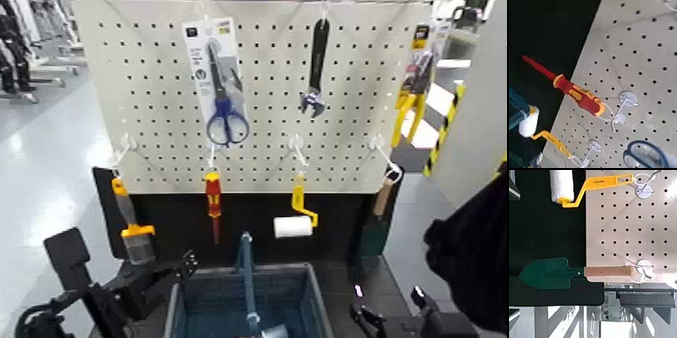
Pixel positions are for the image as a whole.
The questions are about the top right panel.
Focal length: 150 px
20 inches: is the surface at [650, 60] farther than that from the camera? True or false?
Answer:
false
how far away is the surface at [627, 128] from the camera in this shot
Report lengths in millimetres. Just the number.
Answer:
334
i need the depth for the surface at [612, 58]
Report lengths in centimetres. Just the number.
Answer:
29.7
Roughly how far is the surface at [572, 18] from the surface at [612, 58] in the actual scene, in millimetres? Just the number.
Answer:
119
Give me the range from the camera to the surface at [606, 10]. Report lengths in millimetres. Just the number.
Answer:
272
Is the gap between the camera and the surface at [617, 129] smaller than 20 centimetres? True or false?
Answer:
false
